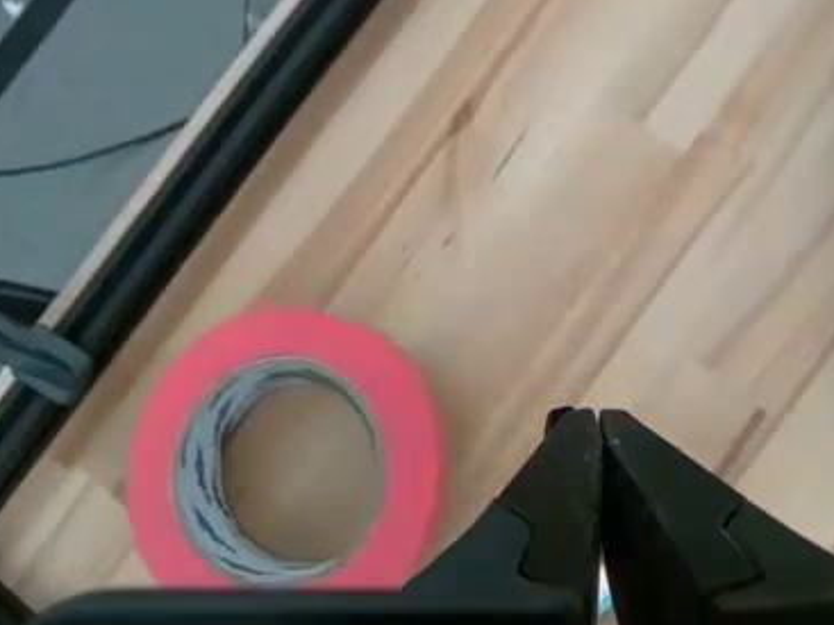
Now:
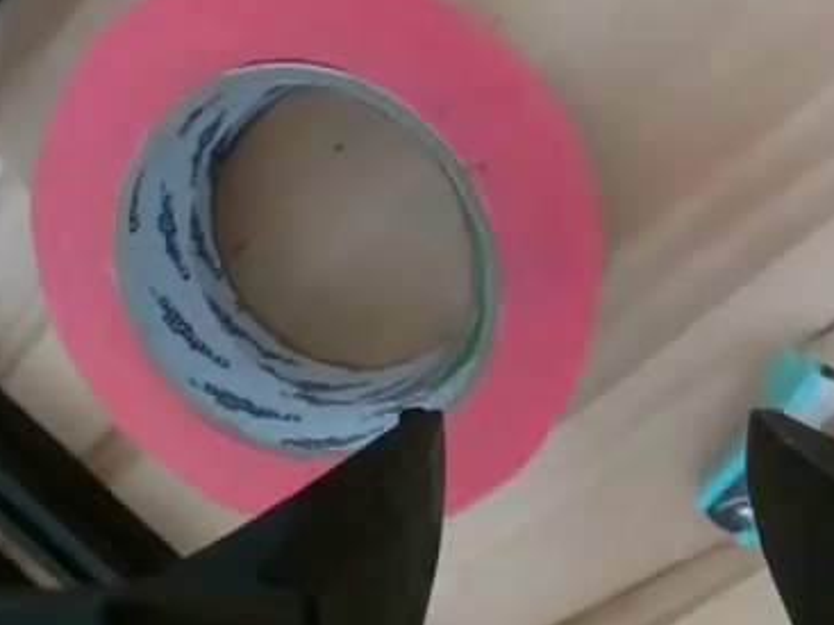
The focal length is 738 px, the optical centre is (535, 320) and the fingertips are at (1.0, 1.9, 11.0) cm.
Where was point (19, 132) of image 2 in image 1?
[102, 453]
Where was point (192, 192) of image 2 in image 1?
[212, 455]
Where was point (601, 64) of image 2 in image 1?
[437, 342]
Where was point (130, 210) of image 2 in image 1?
[182, 457]
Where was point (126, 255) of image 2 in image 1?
[178, 483]
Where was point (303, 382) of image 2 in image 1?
[283, 566]
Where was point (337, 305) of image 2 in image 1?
[302, 519]
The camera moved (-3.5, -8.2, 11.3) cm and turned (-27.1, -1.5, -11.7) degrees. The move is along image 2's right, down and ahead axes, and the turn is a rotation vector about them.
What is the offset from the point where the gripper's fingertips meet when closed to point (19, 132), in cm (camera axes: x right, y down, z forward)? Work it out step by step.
Same point in image 1: (102, 453)
Lens distortion: small
Corrected for the turn = (102, 453) rotated by (27.1, 1.5, 11.7) degrees = (122, 4)
Parallax in y = 4 - 132 = -128 px
Pixels from centre = 4 - 320 = -316 px
Depth = (focal length · move down - pixels from centre · move ahead) / parallax = (738 · (-8.2) - (-316) · 11.3) / (-128) = (-6051.6 - (-3570.8)) / (-128) = -2480.8 / (-128) = 19.4 cm
Right of the camera ≈ -13.8 cm
Down from the camera ≈ -5.0 cm
Offset = (right, down, depth) - fingertips = (-13.8, -5.0, 19.4) - (1.0, 1.9, 11.0) = (-14.8, -6.9, 8.4) cm
Between the fingers? no
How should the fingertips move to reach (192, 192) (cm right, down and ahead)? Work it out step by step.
Same point in image 1: (212, 455)
Lens distortion: small
Corrected for the turn = (212, 455) rotated by (27.1, 1.5, 11.7) degrees = (236, 30)
Parallax in y = 30 - 192 = -162 px
Pixels from centre = 30 - 320 = -290 px
Depth = (focal length · move down - pixels from centre · move ahead) / parallax = (738 · (-8.2) - (-290) · 11.3) / (-162) = (-6051.6 - (-3277)) / (-162) = -2774.6 / (-162) = 17.1 cm
Right of the camera = (x - centre x) · depth / focal length = (192 - 535) · 17.1 / 738 = -7.9 cm
Down from the camera = (y - centre y) · depth / focal length = (192 - 320) · 17.1 / 738 = -3.0 cm
Offset = (right, down, depth) - fingertips = (-7.9, -3.0, 17.1) - (1.0, 1.9, 11.0) = (-8.9, -4.9, 6.1) cm
Between the fingers? no
